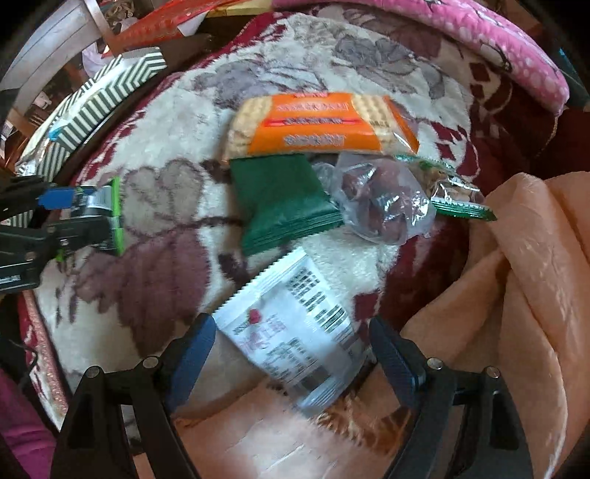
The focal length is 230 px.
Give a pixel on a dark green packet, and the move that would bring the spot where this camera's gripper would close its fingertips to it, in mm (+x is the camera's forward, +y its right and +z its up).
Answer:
(284,199), offset (-12, -5, 66)

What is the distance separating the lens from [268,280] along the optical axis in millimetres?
118

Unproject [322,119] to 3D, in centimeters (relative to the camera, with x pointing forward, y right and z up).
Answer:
(11.6, 1.8, 7.9)

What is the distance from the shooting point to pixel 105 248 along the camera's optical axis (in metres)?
0.132

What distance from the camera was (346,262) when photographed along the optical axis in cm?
13.6

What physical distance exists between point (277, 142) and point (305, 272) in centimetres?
7.6

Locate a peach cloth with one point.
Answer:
(523, 279)

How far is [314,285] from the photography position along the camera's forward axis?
117 mm

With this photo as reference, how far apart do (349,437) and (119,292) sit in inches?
7.07

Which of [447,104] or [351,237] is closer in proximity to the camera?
[351,237]

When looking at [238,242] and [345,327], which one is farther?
[238,242]

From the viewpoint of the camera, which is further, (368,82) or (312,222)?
(368,82)

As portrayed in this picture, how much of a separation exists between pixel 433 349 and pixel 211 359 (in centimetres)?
13.8

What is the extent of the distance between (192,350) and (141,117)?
0.845 ft

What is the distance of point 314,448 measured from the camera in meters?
0.093

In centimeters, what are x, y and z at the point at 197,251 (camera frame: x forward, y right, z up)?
(13.7, -6.0, 0.2)

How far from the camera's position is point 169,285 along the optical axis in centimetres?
13.2

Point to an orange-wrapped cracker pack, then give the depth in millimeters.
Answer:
[320,125], 115 millimeters

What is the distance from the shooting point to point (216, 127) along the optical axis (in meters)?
0.160

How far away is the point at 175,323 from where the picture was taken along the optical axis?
128mm
